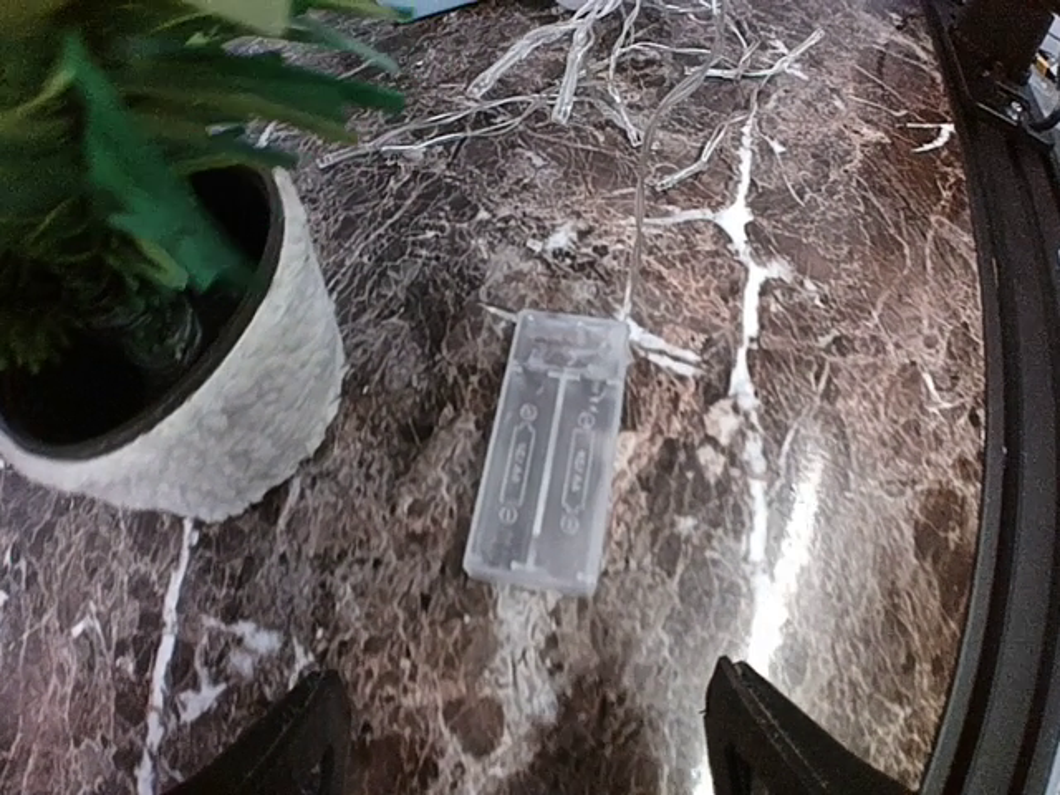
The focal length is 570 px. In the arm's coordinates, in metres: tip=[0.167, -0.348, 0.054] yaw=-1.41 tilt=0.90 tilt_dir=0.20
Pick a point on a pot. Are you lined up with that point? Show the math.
Pot: pixel (196, 451)
Going straight down, the gripper lands at: (536, 692)
Gap right in the picture ≈ -0.071 m
Gap up in the picture ≈ 0.046 m
Picture right, in the arm's axes = (cos(yaw), sin(yaw)) = (cos(-1.41), sin(-1.41)) = (0.160, -0.987)
Picture up, in the arm's axes = (-sin(yaw), cos(yaw)) = (0.987, 0.160)
Move = gap right × picture right + gap up × picture up = -0.071 × (0.160, -0.987) + 0.046 × (0.987, 0.160) = (0.034, 0.077) m
Target = tip + move = (0.167, -0.348) + (0.034, 0.077) = (0.201, -0.271) m
Distance to move = √(0.034² + 0.077²) = 0.084 m
Lined up (within 0.02 m)? 0.084 ≥ 0.02, so no
